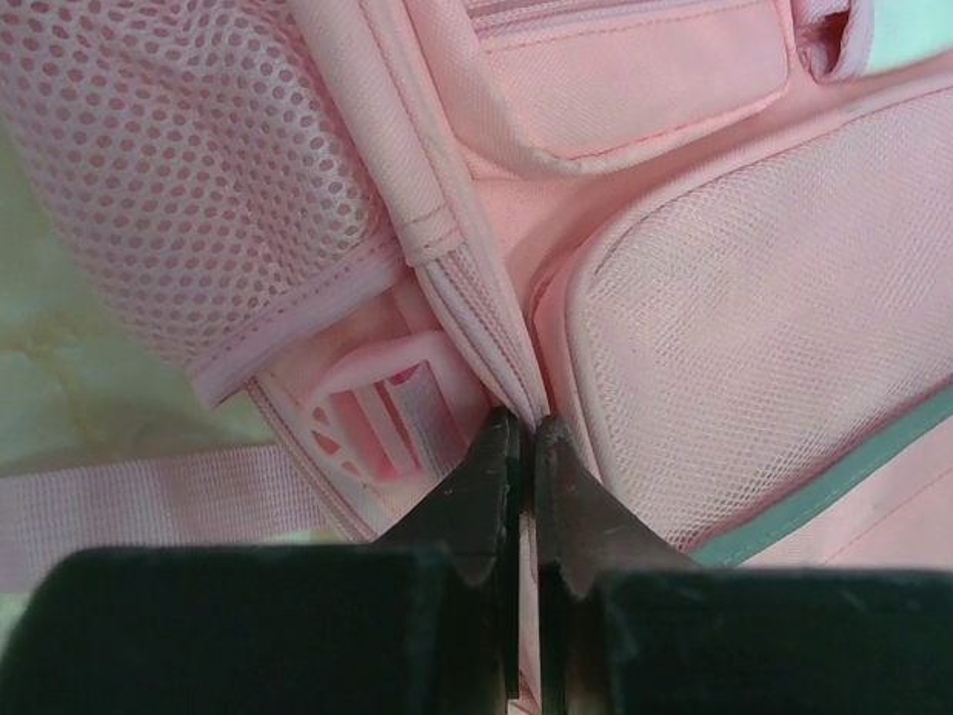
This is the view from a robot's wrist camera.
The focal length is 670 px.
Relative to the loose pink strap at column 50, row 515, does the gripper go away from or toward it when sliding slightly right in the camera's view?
Away from

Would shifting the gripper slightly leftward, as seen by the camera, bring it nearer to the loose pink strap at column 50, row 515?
Yes

